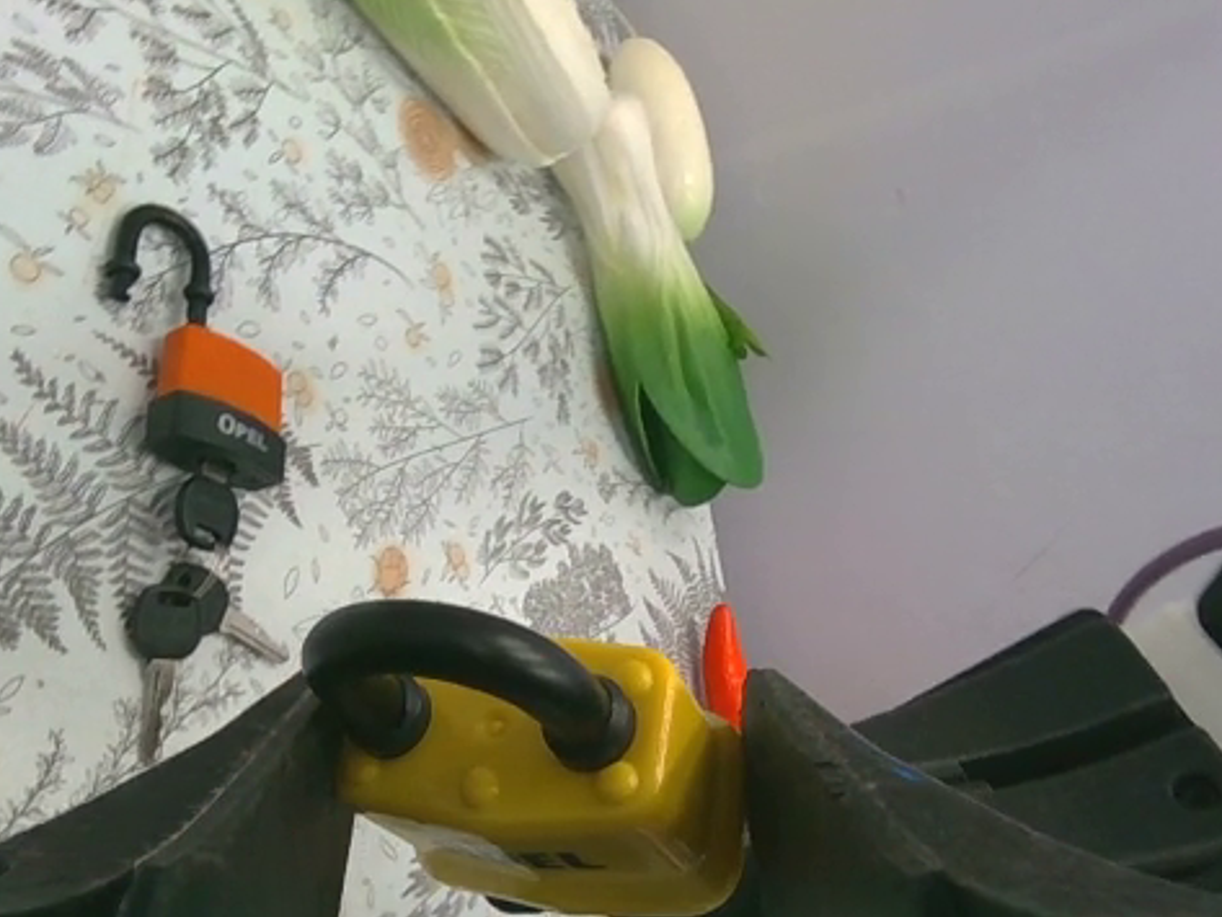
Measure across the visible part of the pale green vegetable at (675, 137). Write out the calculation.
Actual size ≈ 11.6 cm
Opposite edges: (628, 38), (710, 211)
Size in pixels = √((710 - 628)² + (211 - 38)²) = 191 px
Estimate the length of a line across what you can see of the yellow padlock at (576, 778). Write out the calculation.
Actual size ≈ 5.2 cm
Opposite edges: (339, 778), (740, 778)
Size in pixels = 740 - 339 = 401 px
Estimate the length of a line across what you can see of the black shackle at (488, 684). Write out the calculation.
Actual size ≈ 3.5 cm
Opposite edges: (306, 673), (626, 694)
Size in pixels = √((626 - 306)² + (694 - 673)²) = 321 px
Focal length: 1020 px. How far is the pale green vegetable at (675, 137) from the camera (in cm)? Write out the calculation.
Depth = focal length × actual size / size in pixels = 1020 × 11.6 / 191 = 61.9 cm
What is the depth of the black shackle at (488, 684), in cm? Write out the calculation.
Depth = focal length × actual size / size in pixels = 1020 × 3.5 / 321 = 11.1 cm
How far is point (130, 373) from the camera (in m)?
0.318
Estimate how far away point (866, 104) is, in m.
0.636
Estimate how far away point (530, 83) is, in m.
0.457
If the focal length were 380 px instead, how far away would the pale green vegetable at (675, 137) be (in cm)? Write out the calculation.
Depth = focal length × actual size / size in pixels = 380 × 11.6 / 191 = 23.1 cm
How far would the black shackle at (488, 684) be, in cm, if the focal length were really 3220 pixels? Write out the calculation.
Depth = focal length × actual size / size in pixels = 3220 × 3.5 / 321 = 35.1 cm
